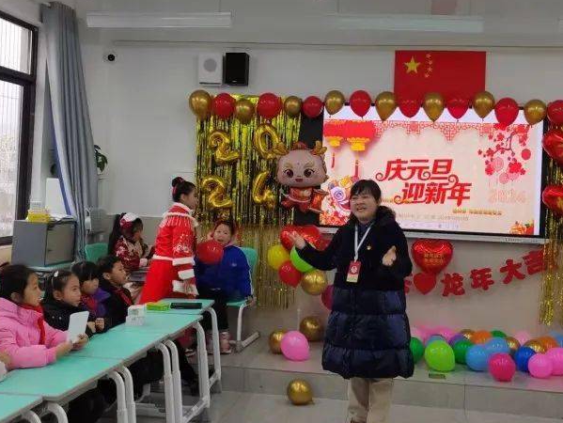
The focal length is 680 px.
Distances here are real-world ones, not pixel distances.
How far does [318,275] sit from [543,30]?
2.68 m

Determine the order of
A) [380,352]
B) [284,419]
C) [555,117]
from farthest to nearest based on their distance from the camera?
[555,117]
[284,419]
[380,352]

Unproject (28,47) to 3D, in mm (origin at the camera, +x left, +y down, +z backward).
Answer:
(2248, -1467, -6080)

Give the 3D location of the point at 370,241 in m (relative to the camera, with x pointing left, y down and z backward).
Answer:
(-0.49, 0.16, -3.64)

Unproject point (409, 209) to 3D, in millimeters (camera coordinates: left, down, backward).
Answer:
(-1110, -23, -5800)

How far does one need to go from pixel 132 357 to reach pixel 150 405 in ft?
4.16

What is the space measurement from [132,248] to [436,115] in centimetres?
279

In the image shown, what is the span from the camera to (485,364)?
501 centimetres

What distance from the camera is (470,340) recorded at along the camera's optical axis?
523cm

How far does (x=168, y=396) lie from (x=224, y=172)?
2.73m

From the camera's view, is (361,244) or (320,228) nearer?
(361,244)

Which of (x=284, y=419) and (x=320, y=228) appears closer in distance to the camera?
(x=284, y=419)

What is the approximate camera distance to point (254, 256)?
576cm

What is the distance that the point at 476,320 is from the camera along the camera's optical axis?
575cm

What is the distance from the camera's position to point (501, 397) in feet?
15.4

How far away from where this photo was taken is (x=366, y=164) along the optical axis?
229 inches

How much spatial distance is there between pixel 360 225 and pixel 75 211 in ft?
10.1

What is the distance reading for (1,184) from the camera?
5.82m

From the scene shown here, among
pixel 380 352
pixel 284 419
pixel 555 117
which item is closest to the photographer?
pixel 380 352

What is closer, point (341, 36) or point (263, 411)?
point (263, 411)

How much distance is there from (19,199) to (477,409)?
4184 millimetres

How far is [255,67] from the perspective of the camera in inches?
240

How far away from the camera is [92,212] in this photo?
6.05m
